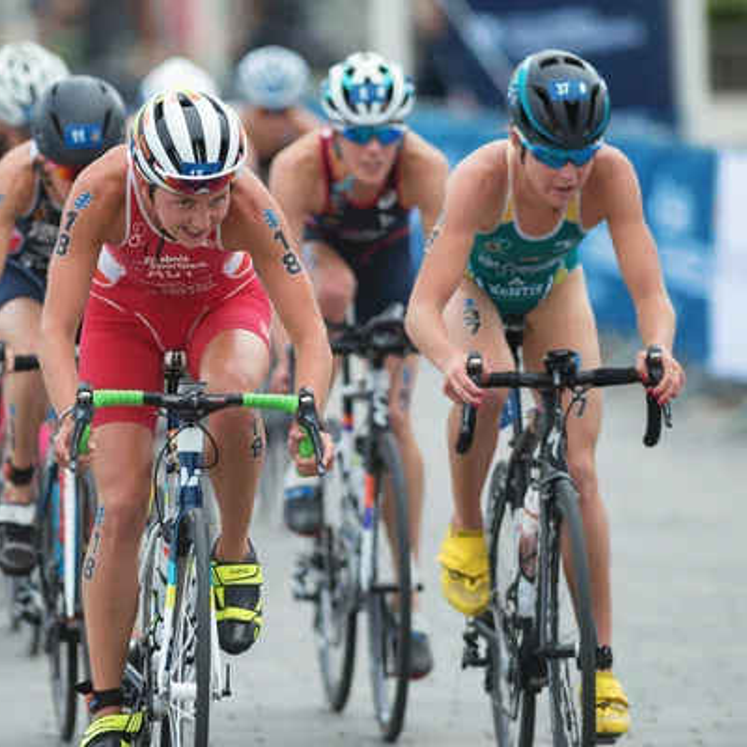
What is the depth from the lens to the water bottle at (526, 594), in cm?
1362.5
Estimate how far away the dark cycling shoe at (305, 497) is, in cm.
1698.4
